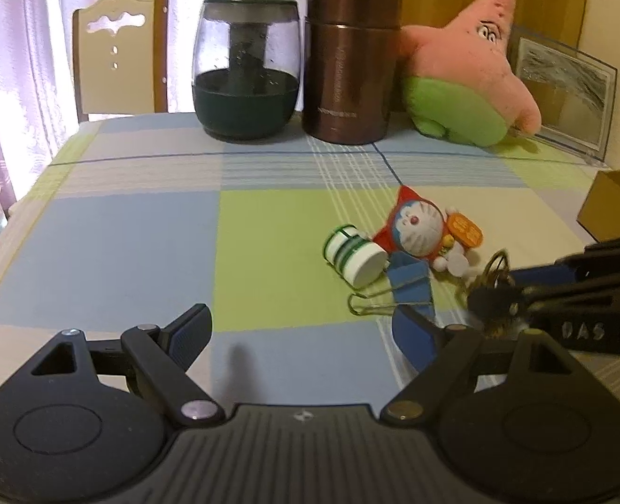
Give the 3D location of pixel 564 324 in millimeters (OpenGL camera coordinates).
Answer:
(119, -37, -130)

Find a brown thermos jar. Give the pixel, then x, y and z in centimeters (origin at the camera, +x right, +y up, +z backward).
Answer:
(352, 62), at (4.6, 19.9, -33.1)

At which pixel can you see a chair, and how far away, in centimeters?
(120, 53), 79.8 centimeters

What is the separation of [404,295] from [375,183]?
6.18 inches

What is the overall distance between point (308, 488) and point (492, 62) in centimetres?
44.2

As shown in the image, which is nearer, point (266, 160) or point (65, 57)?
point (266, 160)

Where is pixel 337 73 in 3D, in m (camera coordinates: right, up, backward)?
(0.031, 0.189, -0.340)

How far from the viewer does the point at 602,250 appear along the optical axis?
158mm

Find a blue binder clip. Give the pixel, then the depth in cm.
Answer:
(411,285), 20.0 cm

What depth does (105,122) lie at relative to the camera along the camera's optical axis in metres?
0.400

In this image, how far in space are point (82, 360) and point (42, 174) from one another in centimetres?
34.4

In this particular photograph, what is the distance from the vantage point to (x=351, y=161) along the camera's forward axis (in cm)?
36.0

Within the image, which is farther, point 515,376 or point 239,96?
point 239,96

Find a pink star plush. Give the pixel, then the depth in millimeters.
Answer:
(468, 72), 339 millimeters

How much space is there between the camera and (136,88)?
2.808 feet

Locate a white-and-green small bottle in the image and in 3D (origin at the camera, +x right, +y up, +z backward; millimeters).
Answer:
(352,255), at (26, -2, -217)

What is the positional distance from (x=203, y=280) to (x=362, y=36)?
286 mm

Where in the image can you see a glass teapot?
(247,67)

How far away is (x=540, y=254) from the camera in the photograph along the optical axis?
10.47 inches

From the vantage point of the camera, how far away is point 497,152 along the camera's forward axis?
1.346ft

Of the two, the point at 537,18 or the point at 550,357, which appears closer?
the point at 550,357

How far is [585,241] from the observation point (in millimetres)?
283

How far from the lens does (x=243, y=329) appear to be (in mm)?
198
